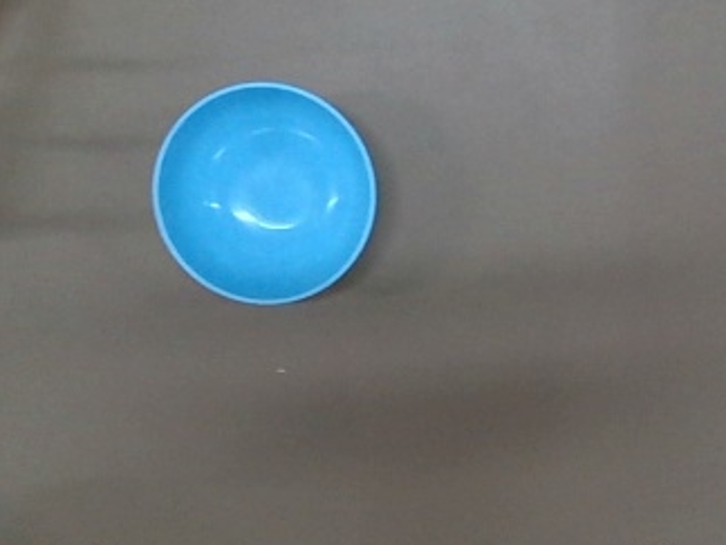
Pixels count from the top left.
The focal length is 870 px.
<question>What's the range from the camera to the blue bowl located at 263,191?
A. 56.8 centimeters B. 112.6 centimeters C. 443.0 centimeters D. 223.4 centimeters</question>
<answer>A. 56.8 centimeters</answer>
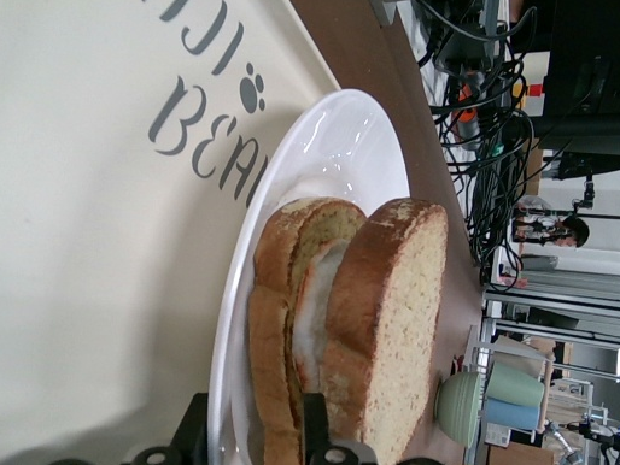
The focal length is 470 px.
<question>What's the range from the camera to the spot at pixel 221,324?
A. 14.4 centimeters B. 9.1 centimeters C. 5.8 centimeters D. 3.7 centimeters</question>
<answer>A. 14.4 centimeters</answer>
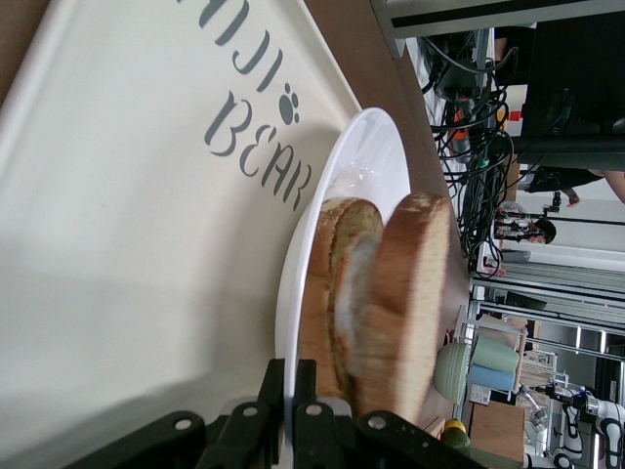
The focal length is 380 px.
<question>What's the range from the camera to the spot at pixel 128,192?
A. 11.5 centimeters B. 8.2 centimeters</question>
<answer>A. 11.5 centimeters</answer>
